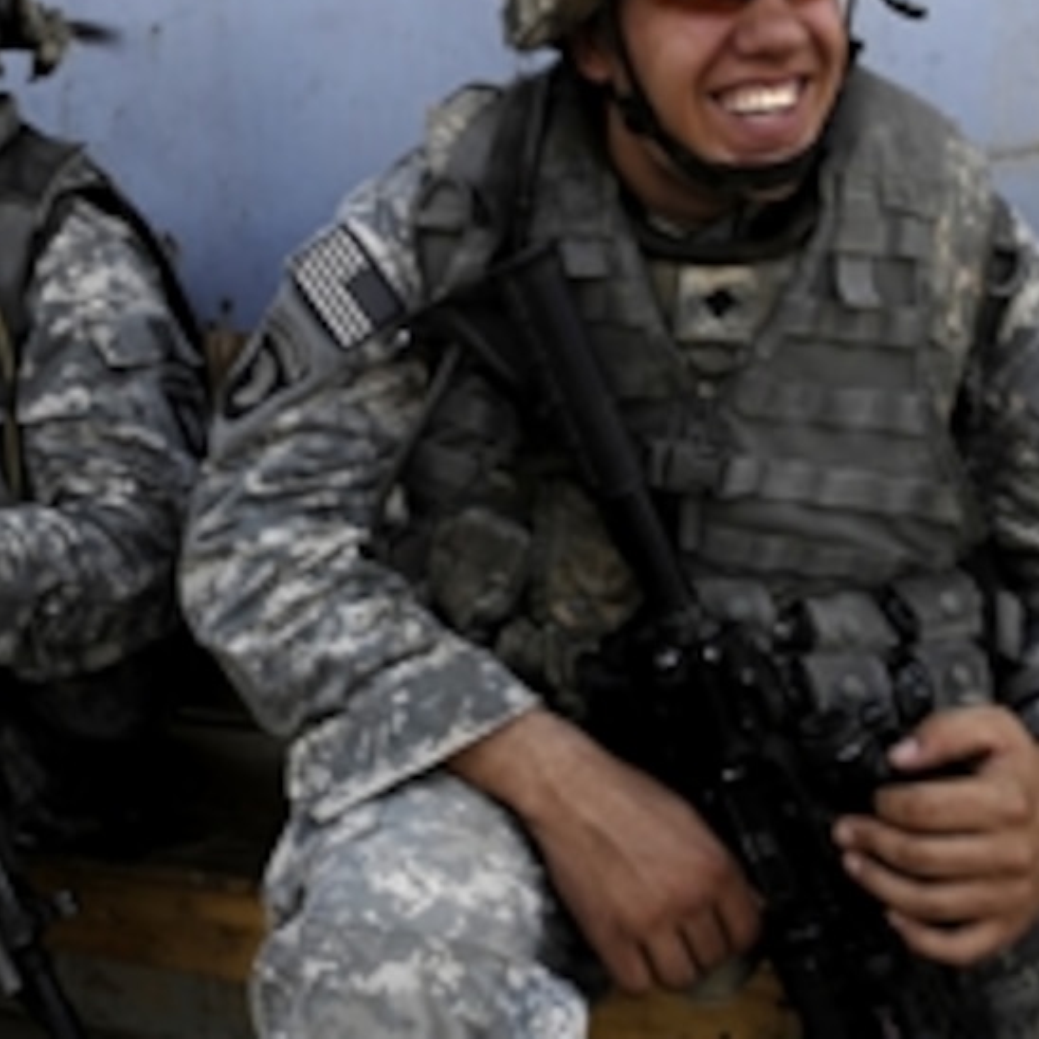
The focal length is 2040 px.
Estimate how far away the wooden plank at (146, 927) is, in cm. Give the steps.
Edge pixels: (32, 876), (262, 919)
True size ≈ 30.5 cm
Size in pixels = √((262 − 32)² + (919 − 876)²) = 234 px
Distance from the camera = focal length × true size / size in pixels = 2040 × 30.5 / 234 = 265.9 cm
